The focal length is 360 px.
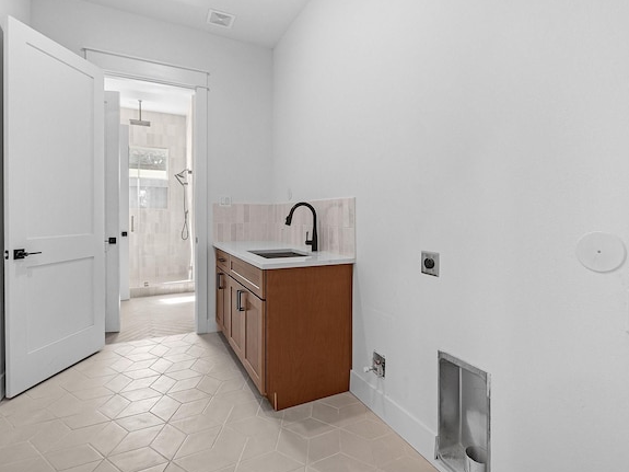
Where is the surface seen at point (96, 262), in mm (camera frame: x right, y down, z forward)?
(-1732, 208, 2929)

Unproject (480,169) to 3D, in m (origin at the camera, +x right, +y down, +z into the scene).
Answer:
(0.64, -0.26, 1.38)

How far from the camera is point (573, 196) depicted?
42.2 inches

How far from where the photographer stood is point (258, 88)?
3.59 metres

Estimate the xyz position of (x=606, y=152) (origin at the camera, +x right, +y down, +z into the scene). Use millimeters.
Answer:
(814, -232, 991)

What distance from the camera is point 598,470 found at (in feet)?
3.37

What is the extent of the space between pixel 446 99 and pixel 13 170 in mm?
2465

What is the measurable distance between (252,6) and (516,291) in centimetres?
291

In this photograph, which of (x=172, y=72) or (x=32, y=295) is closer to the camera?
(x=32, y=295)

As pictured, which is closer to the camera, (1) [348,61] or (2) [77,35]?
(1) [348,61]

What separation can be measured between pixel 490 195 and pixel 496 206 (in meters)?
0.05

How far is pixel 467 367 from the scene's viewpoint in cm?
146

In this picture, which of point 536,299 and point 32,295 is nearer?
point 536,299

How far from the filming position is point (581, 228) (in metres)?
1.05

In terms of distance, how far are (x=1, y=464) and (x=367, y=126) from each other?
237 cm

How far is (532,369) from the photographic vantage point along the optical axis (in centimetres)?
120

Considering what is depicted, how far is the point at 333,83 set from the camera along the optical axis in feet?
8.11

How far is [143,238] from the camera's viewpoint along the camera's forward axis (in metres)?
5.40

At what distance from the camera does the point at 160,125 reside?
215 inches

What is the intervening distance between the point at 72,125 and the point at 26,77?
41cm

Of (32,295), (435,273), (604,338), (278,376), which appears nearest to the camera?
(604,338)

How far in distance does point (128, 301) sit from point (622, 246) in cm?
511

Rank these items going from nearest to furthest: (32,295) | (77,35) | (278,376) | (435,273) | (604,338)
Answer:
(604,338) < (435,273) < (278,376) < (32,295) < (77,35)
